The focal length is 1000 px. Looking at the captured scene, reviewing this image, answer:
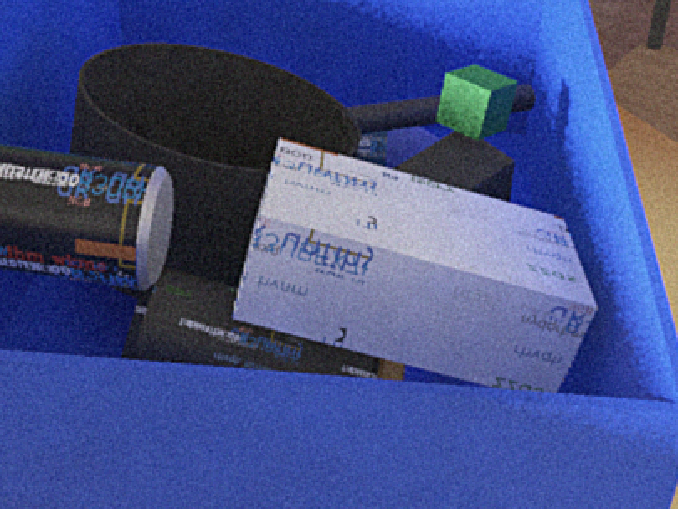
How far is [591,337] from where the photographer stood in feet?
1.801

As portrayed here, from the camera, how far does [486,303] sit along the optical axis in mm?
498

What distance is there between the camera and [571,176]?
658 millimetres

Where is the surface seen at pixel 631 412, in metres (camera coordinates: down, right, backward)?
(0.057, 0.106, -0.363)

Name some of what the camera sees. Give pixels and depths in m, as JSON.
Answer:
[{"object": "cube", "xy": [476, 101], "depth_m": 0.645}, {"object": "can", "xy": [42, 213], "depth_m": 0.500}, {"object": "box", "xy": [414, 272], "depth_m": 0.491}]

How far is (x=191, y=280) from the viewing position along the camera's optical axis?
0.558m

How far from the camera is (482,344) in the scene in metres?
0.509

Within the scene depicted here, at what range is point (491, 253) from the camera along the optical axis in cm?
51.6

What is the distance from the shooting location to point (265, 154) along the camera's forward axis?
81.8cm

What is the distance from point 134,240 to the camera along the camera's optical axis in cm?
50.0

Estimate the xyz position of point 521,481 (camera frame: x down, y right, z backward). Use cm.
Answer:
(8.8, 7.1, -39.0)
